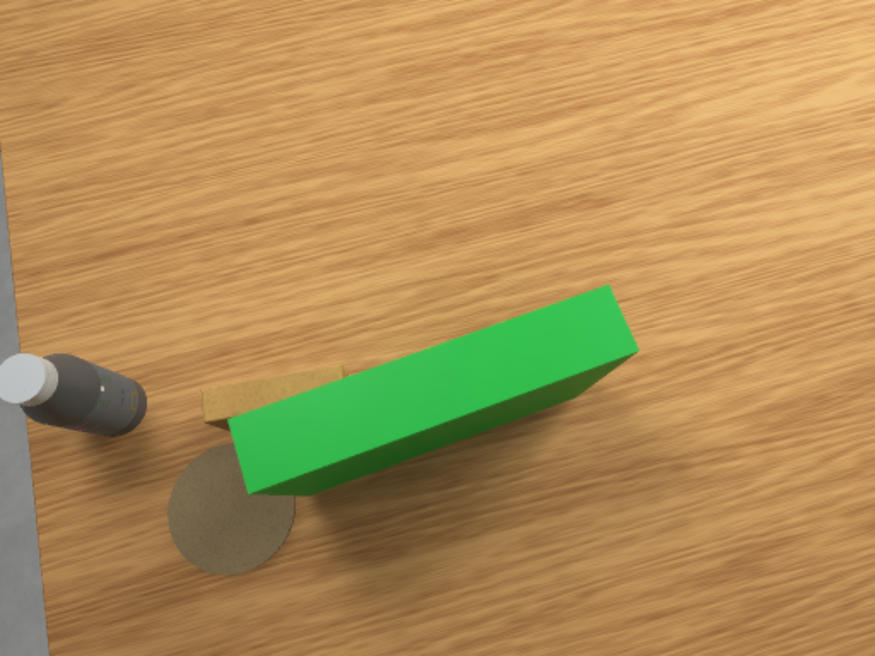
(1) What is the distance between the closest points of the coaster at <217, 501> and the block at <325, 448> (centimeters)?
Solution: 0.9
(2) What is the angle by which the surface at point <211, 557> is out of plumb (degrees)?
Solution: 90
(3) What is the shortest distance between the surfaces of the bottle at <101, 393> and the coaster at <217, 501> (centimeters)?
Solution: 5.2
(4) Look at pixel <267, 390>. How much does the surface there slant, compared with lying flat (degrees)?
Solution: 0
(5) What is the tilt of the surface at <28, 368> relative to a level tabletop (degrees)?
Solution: 0
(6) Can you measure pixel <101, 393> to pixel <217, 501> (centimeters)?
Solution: 11.4
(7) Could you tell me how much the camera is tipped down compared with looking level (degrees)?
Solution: 75
